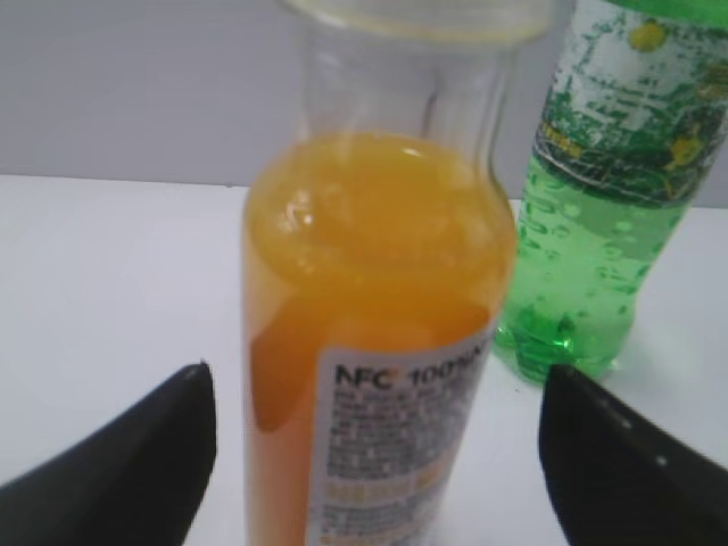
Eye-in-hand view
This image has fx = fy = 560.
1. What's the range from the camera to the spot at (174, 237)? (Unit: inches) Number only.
11.8
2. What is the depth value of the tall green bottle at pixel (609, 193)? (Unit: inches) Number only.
7.8
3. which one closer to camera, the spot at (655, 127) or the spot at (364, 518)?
spot at (364, 518)
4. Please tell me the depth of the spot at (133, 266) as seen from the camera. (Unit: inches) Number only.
10.8
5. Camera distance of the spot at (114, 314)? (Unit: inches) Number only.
9.7
